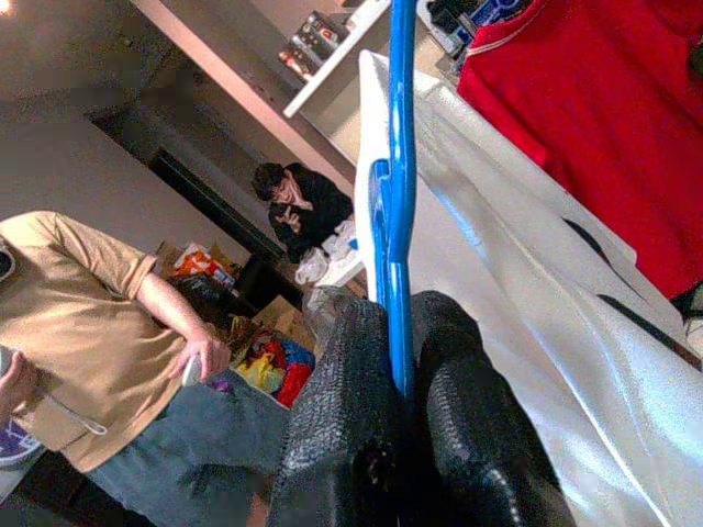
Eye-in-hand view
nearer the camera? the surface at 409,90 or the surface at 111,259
The surface at 409,90, it seems.
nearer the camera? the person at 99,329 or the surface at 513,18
The surface at 513,18, it seems.
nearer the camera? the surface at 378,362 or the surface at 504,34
The surface at 378,362, it seems.
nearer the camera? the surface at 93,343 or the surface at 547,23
The surface at 547,23, it seems.
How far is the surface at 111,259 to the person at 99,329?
The distance is about 17.7 cm.
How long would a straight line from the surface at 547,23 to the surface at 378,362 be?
I get 86.9 cm.
